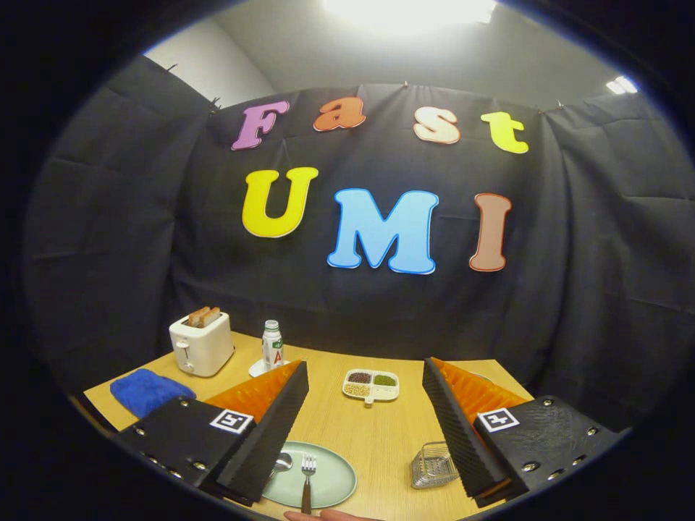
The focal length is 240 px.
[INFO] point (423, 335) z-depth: 73 cm.
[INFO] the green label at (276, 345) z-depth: 57 cm.
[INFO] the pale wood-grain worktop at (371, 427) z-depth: 39 cm.
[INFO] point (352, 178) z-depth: 76 cm.
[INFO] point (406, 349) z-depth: 74 cm.
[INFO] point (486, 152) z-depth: 67 cm.
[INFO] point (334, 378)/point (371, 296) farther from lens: Point (371, 296).
